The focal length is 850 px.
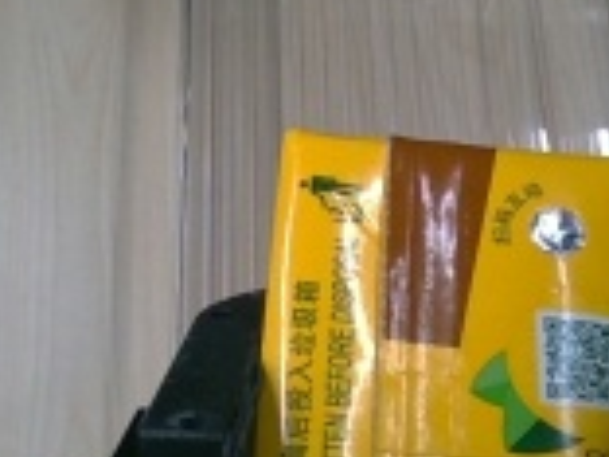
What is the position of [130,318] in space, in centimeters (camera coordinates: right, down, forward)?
(-6.7, 3.6, 33.6)

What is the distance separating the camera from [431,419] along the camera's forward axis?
7.1 centimetres

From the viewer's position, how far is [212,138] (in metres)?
0.368

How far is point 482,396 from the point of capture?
7.1cm

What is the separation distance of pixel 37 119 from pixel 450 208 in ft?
1.051

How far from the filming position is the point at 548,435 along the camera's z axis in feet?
0.228

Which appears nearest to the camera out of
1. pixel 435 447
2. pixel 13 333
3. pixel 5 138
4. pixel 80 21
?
pixel 435 447

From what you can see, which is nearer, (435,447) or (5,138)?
(435,447)

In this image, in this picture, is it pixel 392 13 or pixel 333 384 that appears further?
pixel 392 13

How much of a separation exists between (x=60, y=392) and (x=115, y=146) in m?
0.106

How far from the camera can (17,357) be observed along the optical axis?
32.9 centimetres

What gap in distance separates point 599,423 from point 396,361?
0.060 ft

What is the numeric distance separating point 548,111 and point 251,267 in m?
0.151

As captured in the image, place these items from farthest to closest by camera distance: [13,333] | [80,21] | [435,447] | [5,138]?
[80,21] → [5,138] → [13,333] → [435,447]

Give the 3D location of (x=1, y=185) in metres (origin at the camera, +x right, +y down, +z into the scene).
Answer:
(-0.123, -0.017, 0.356)

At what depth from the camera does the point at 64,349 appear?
33.0 centimetres

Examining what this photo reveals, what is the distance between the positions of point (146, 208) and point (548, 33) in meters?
0.201

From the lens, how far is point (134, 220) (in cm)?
35.2

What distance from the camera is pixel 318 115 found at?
374 millimetres

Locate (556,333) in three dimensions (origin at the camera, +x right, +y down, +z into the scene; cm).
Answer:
(2.2, 0.9, 7.3)

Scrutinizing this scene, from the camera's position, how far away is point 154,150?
365 mm

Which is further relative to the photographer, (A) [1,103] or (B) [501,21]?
(B) [501,21]
